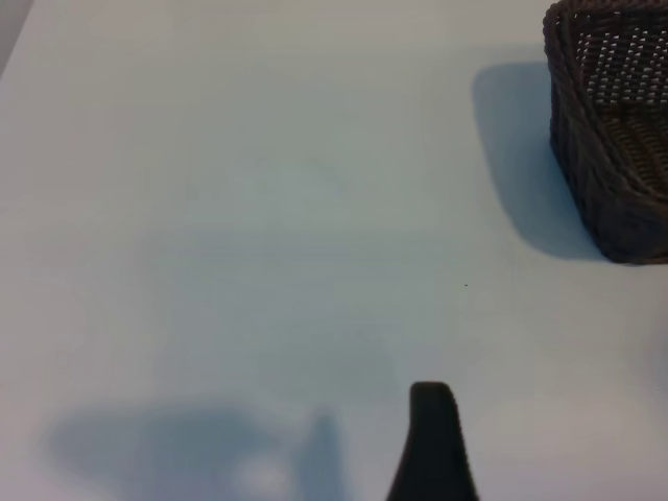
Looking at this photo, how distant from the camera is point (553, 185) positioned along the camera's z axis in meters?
0.36

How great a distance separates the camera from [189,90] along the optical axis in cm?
39.1

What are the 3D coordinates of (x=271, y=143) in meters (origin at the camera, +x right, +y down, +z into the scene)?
(-0.047, -0.063, 0.366)

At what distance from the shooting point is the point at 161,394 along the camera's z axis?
0.27 metres

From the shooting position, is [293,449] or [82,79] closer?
[293,449]

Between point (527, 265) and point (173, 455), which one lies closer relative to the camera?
point (173, 455)

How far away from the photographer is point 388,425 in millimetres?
266

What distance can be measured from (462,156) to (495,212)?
4.9 centimetres

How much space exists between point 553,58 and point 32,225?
32.0 centimetres

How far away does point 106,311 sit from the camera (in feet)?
0.96

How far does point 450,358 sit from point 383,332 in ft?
0.12

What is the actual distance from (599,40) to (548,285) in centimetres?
17.4

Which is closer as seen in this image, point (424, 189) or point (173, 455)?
point (173, 455)

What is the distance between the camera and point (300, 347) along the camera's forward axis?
11.29 inches

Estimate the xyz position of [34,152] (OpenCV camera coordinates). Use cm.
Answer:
(-19.8, -5.4, 35.2)

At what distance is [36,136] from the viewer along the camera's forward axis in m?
0.36

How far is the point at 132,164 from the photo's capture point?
350 millimetres

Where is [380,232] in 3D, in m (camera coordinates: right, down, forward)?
(0.024, -0.003, 0.330)

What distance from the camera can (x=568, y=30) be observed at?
0.33 meters

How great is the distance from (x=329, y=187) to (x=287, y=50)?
5.44 inches

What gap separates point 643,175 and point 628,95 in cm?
6.5
